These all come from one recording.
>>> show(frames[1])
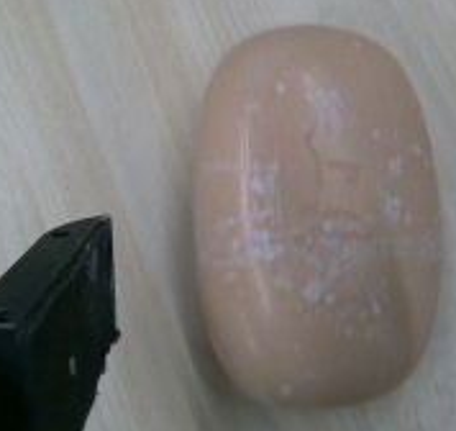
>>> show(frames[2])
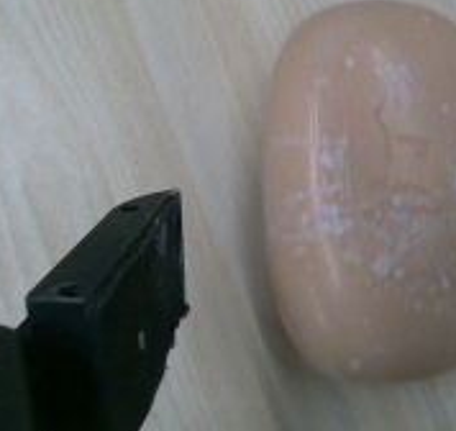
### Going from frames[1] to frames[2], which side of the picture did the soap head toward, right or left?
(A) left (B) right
B

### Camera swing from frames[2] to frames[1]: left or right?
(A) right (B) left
A

